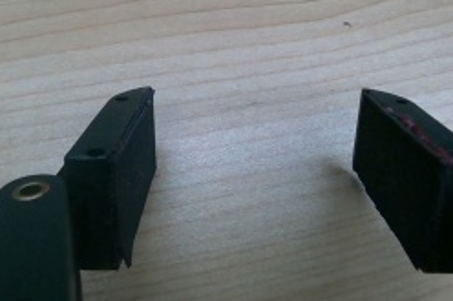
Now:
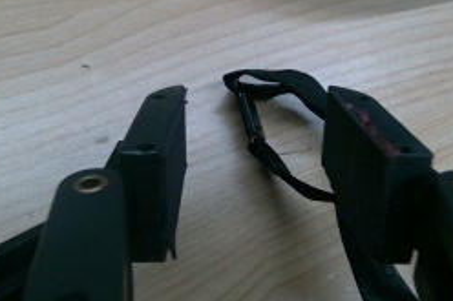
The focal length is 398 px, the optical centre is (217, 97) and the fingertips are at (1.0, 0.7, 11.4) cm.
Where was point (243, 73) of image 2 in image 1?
out of view
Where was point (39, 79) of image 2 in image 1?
[301, 30]
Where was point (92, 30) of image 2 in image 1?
out of view
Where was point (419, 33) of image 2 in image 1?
out of view
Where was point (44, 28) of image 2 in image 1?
out of view
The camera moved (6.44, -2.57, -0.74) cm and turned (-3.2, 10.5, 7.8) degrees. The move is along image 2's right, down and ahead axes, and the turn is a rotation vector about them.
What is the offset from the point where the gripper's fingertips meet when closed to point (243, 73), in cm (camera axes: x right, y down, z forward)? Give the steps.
In image 1: out of view, so can't triangulate
Depth by eye ≈ 14.6 cm
Right of the camera = (x - centre x) · depth / focal length = (243 - 217) · 14.6 / 398 = 1.0 cm
Down from the camera = (y - centre y) · depth / focal length = (73 - 97) · 14.6 / 398 = -0.9 cm
Offset = (right, down, depth) - fingertips = (1.0, -0.9, 14.6) - (1.0, 0.7, 11.4) = (0.0, -1.6, 3.2) cm
Would closing now pinch that exact spot? no
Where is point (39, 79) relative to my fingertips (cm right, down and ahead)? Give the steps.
In image 1: (301, 30)
Lens distortion: small
With the camera's turn undone = (301, 30) rotated by (3.2, -10.5, -7.8) degrees = (216, 3)
Disparity in x = 216 - 39 = 177 px
Pixels from centre = 216 - 217 = -1 px
Depth = (focal length · move right - pixels from centre · move ahead) / disparity = (398 · 6.44 - (-1) · (-0.74)) / 177 = (2563.12 - 0.74) / 177 = 2562.38 / 177 = 14.5 cm
Right of the camera = (x - centre x) · depth / focal length = (39 - 217) · 14.5 / 398 = -6.5 cm
Down from the camera = (y - centre y) · depth / focal length = (79 - 97) · 14.5 / 398 = -0.7 cm
Offset = (right, down, depth) - fingertips = (-6.5, -0.7, 14.5) - (1.0, 0.7, 11.4) = (-7.5, -1.4, 3.1) cm
Would closing now pinch that exact spot? no
